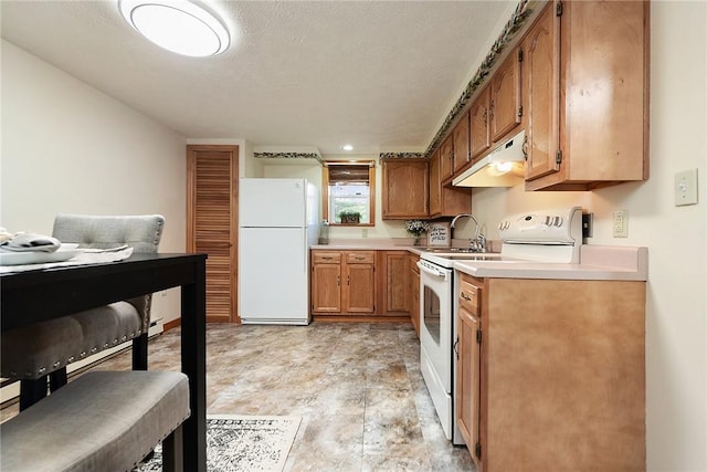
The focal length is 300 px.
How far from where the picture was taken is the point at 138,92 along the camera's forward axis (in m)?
2.54

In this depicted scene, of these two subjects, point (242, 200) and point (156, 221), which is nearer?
point (156, 221)

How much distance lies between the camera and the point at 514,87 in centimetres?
159

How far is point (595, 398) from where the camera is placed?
1150 millimetres

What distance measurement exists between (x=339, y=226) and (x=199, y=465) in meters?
3.42

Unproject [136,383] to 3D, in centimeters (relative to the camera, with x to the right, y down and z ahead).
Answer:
(-63, 43, 89)

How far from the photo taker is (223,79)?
2297 mm

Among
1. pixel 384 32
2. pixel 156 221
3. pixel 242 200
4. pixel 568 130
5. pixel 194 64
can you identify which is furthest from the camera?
pixel 242 200

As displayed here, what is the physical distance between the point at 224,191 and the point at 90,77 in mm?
1620

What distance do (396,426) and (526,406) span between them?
29.3 inches

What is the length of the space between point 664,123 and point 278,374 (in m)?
2.50

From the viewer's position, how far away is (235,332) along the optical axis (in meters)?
3.35

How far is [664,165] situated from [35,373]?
215 cm

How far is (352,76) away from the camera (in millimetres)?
2242

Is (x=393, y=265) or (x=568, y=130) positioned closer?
(x=568, y=130)

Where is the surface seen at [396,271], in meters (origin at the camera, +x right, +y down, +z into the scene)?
(0.51, 0.43, 3.69)

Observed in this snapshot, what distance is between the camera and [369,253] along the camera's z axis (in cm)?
372

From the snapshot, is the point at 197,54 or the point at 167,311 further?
the point at 167,311

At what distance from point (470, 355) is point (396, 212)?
282 centimetres

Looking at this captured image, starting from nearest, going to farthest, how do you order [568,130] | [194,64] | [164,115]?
[568,130] < [194,64] < [164,115]

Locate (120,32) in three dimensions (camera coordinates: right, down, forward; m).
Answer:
(-1.36, -1.19, 1.79)

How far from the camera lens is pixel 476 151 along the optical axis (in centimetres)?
215

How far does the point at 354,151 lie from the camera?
4242 mm
